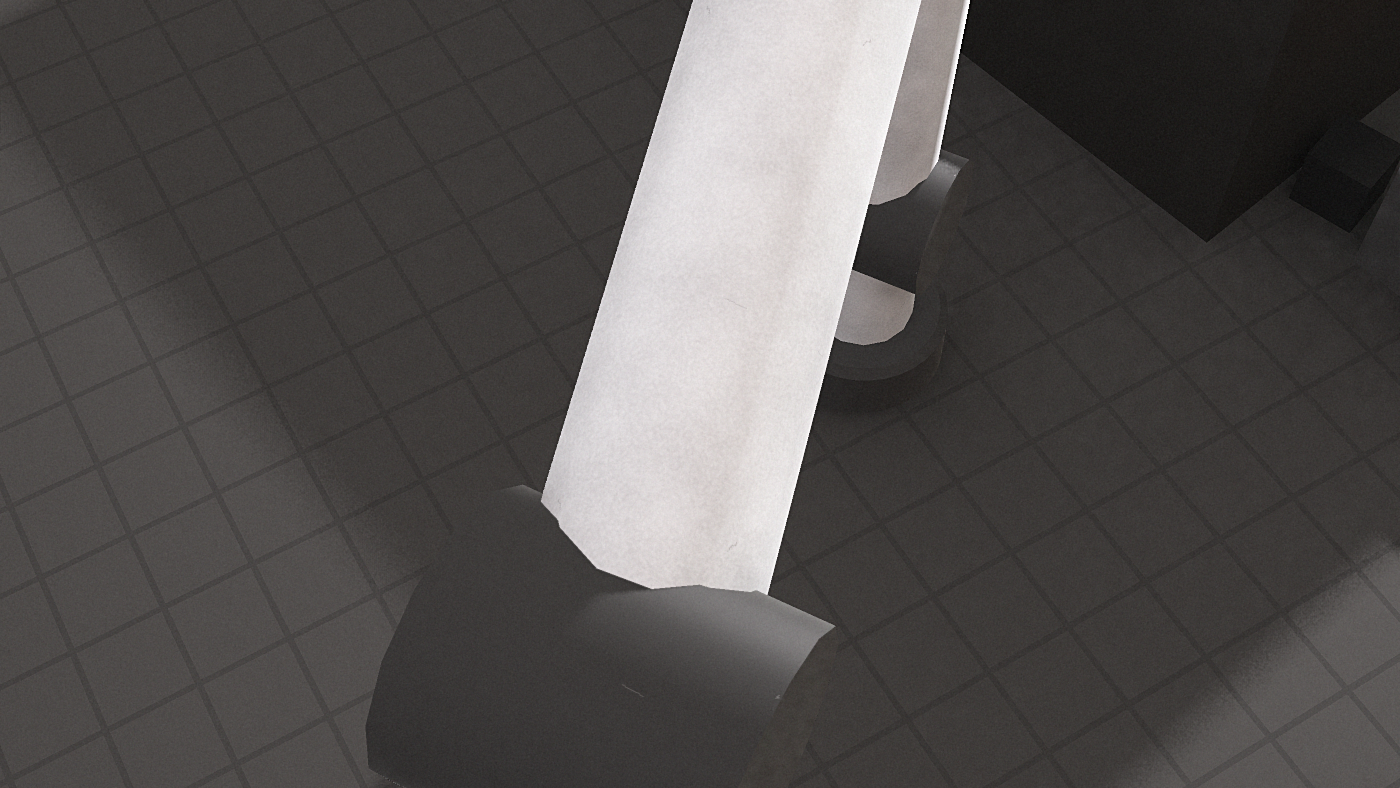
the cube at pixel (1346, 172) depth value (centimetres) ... 84.0
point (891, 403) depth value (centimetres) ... 80.5
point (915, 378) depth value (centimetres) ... 79.7
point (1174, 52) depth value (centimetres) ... 80.1
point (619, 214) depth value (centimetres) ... 87.6
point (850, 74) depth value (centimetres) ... 34.4
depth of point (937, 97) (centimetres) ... 67.2
